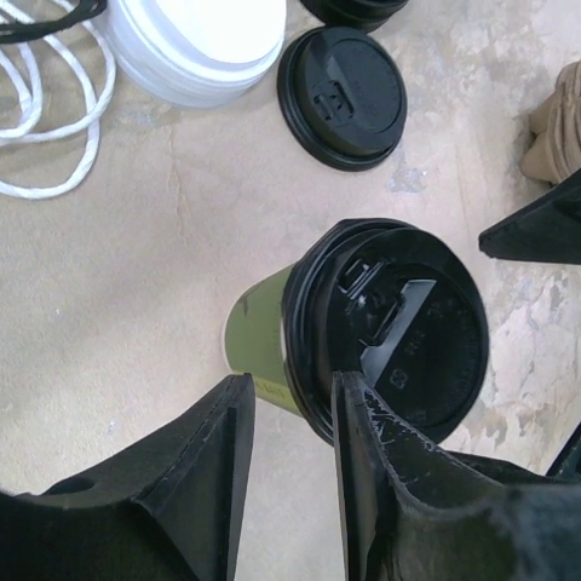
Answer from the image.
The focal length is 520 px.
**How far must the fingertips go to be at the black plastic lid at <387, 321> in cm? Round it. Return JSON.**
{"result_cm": 5}

